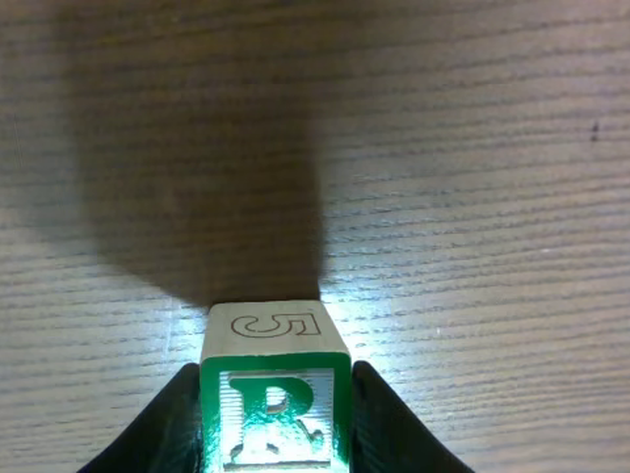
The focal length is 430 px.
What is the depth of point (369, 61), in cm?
9.4
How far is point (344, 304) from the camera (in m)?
0.116
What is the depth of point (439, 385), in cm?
13.0
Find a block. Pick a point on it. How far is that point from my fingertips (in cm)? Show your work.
Where the fingertips would meet: pixel (264, 387), depth ≈ 9.5 cm
Block: pixel (274, 355), depth ≈ 8.3 cm
Ahead = object depth - fingertip depth = 8.3 - 9.5 = -1.2 cm
Right of the fingertips ≈ 0.2 cm
Down from the fingertips ≈ -1.1 cm
Straight-line distance = sqrt(ahead^2 + right^2 + down^2) = sqrt((-1.2)^2 + 0.2^2 + (-1.1)^2) = 1.6 cm
